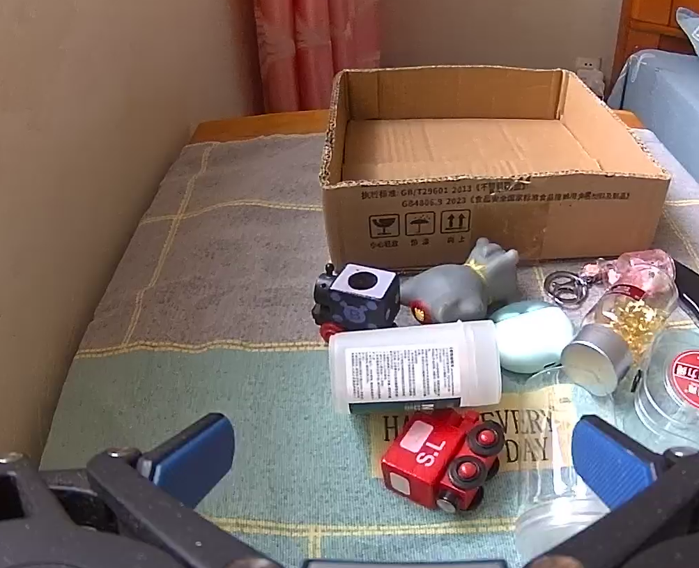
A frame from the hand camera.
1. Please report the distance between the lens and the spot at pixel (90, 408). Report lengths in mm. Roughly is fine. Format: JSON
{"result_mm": 311}
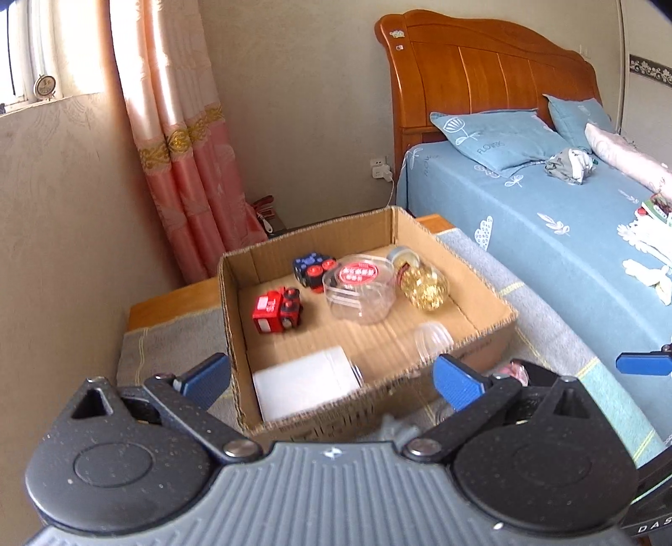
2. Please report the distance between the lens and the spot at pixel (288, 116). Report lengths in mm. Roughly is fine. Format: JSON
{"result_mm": 1189}
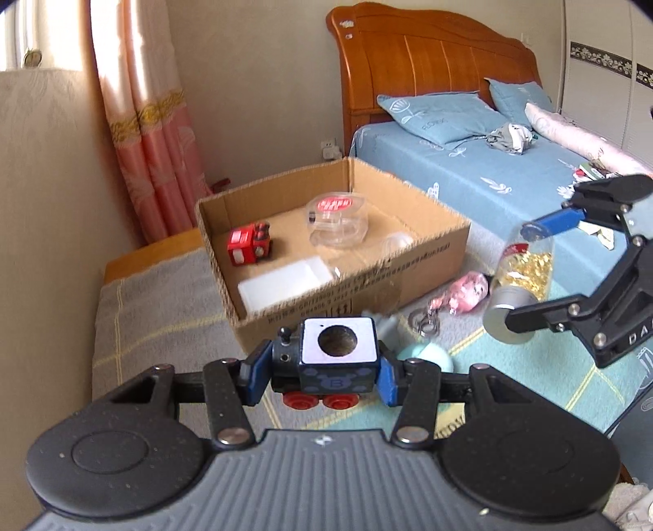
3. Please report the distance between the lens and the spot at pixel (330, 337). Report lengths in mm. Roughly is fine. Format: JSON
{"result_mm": 133}
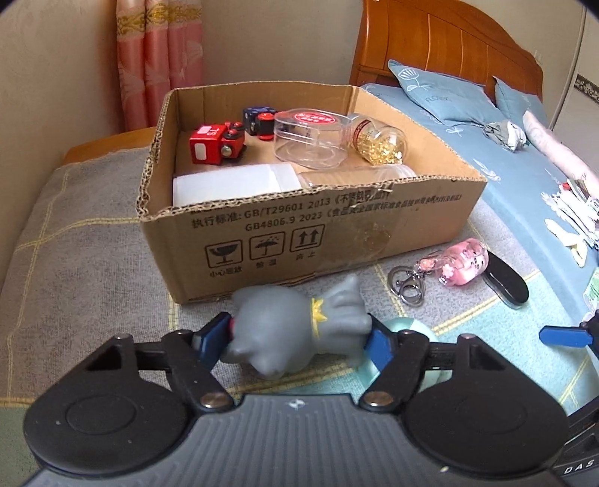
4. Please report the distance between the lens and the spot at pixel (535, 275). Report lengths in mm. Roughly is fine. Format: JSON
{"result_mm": 235}
